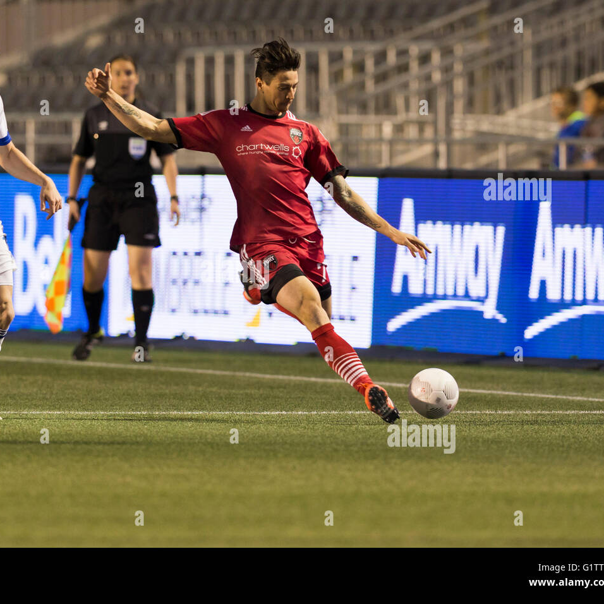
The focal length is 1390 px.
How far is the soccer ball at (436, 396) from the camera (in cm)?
749.2
